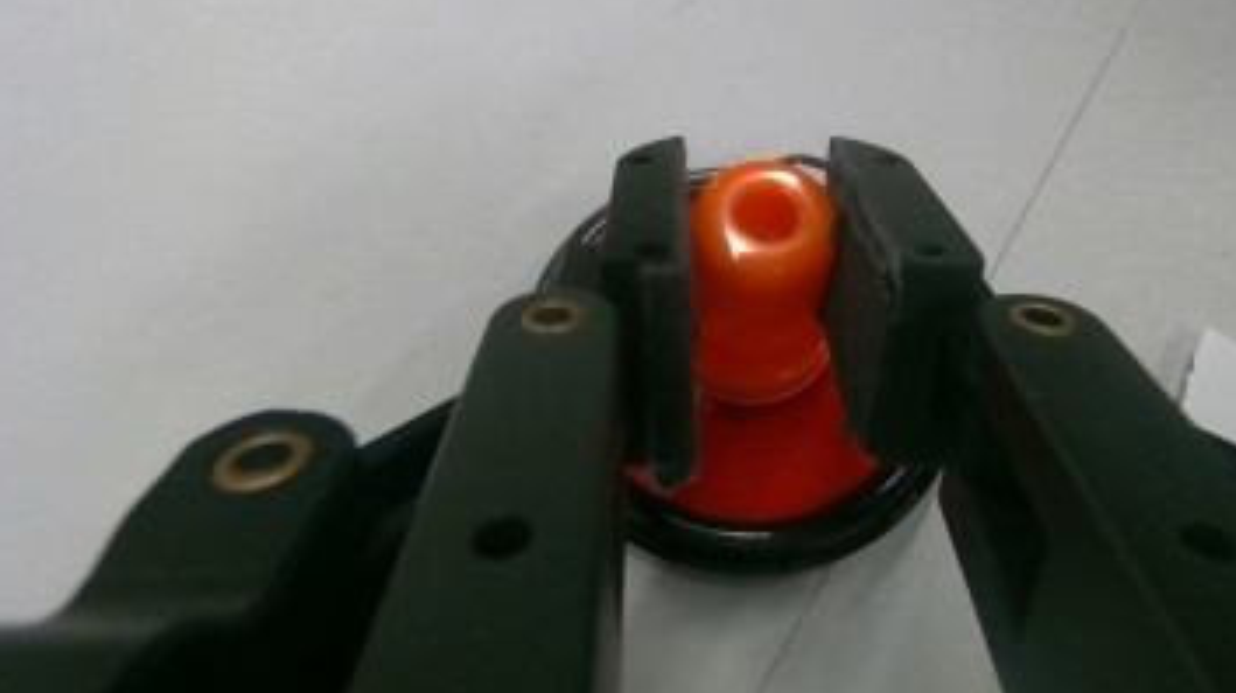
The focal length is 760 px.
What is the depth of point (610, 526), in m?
0.053
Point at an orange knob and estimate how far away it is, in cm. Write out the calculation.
Position in the image: (761, 208)
Opposite edges: (765, 162), (765, 400)
Apparent size = 400 - 162 = 238 px
Actual size ≈ 3.3 cm
Distance = focal length · actual size / apparent size = 760 · 3.3 / 238 = 10.5 cm
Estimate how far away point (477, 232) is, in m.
0.141
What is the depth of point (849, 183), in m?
0.095
